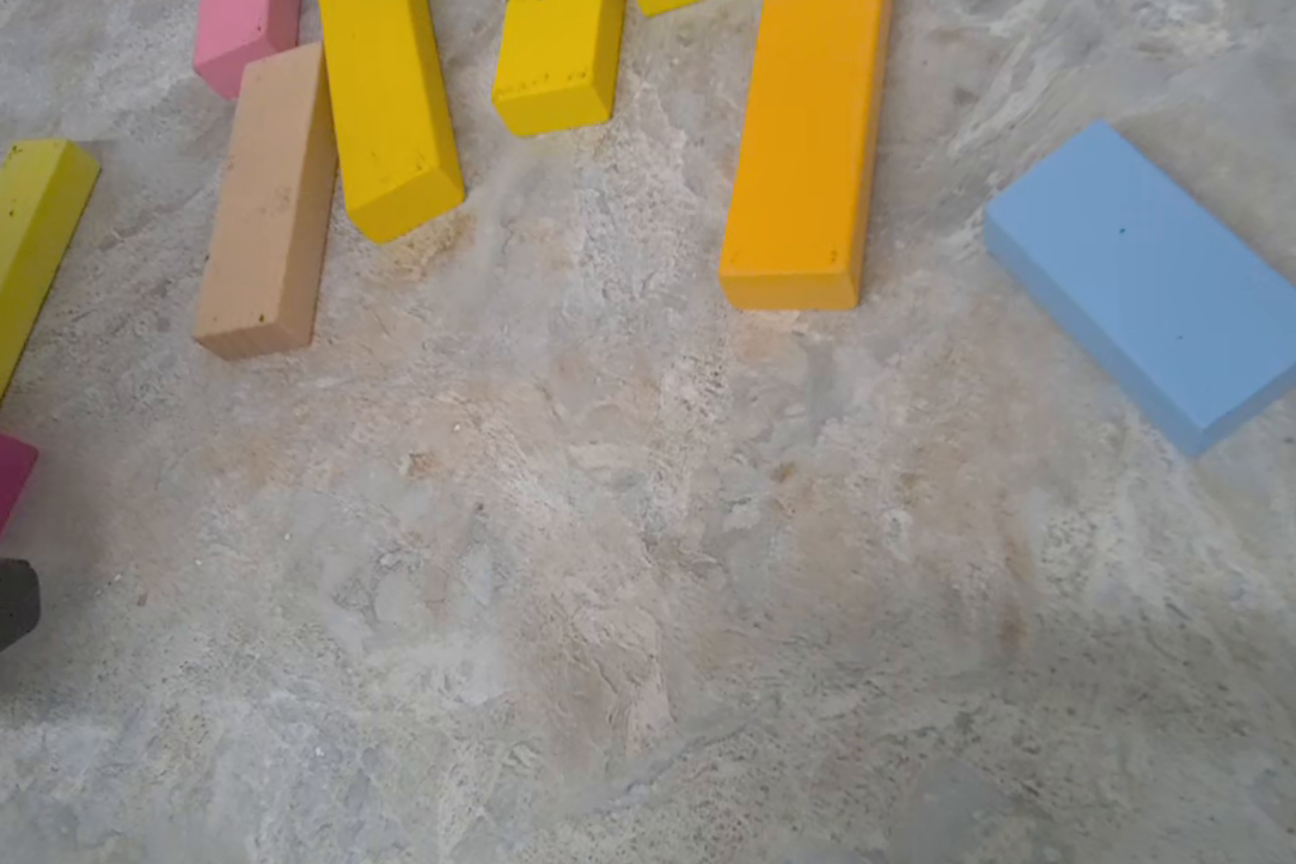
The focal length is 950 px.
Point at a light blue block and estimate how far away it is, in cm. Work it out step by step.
Location: (1160, 280)
Endpoints: (1041, 160), (1271, 401)
Size in pixels = √((1271 − 1041)² + (401 − 160)²) = 333 px
Real size ≈ 6.2 cm
Distance = focal length × real size ÷ size in pixels = 950 × 6.2 ÷ 333 = 17.7 cm
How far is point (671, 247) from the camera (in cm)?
23.6
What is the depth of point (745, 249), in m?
0.21
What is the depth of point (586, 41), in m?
0.25
